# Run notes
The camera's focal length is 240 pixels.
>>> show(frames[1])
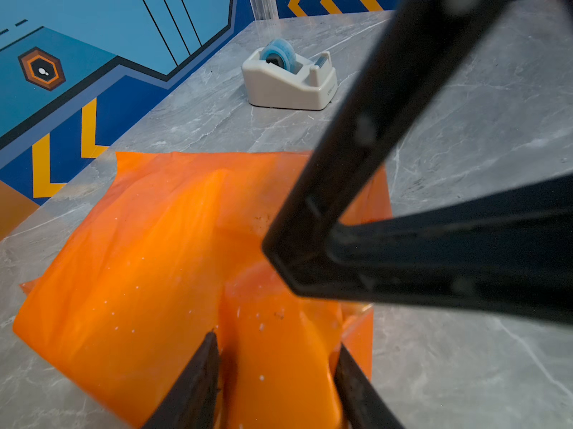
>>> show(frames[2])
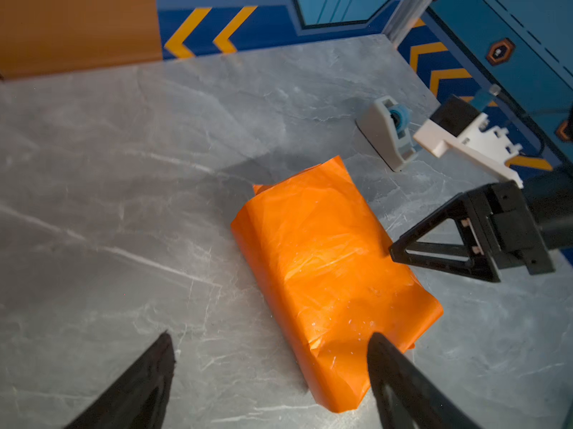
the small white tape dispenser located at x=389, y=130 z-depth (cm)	40.2
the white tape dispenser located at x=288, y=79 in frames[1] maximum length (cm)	12.0
